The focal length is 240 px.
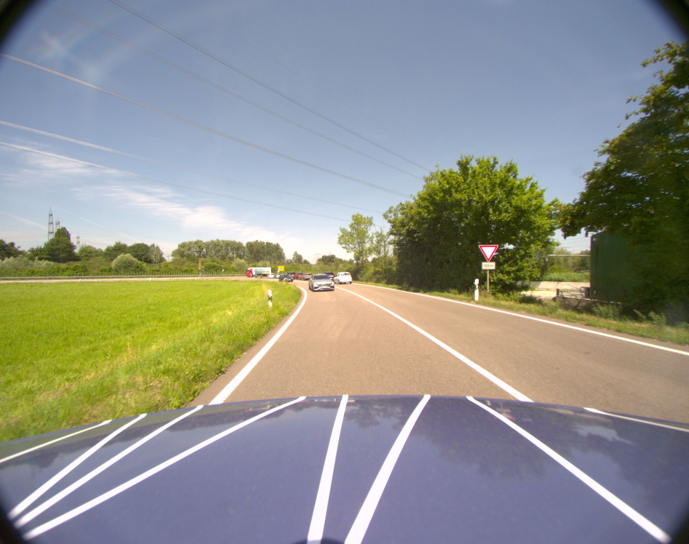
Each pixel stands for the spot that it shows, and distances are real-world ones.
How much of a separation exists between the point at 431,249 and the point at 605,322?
44.0 feet

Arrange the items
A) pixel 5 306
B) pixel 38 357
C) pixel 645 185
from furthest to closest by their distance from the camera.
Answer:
pixel 5 306, pixel 38 357, pixel 645 185

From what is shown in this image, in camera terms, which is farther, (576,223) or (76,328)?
(76,328)

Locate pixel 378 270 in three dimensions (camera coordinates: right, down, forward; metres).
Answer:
(4.21, -0.52, 30.95)

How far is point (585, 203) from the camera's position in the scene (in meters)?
7.67

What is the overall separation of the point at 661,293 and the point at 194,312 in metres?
21.1

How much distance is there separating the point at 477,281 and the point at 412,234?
788 cm

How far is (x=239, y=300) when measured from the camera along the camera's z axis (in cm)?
2287

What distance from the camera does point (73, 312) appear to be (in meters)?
15.8

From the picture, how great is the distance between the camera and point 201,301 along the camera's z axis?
21.9 metres

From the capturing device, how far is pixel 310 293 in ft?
62.9

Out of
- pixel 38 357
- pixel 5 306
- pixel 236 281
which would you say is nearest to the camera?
pixel 38 357

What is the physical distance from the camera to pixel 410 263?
22.3m

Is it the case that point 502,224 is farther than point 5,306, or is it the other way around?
point 5,306

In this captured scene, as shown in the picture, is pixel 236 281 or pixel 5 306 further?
pixel 236 281

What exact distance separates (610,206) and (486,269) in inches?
165

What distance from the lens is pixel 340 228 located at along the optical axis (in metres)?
38.9

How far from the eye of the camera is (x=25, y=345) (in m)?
9.21

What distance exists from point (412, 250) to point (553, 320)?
15.0m

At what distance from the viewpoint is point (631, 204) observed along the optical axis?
20.8 ft

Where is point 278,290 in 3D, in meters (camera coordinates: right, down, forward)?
(-6.83, 1.63, 24.73)

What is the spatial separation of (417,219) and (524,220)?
8454mm

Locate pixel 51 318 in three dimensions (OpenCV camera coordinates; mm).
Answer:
(-17463, 2582, 14349)
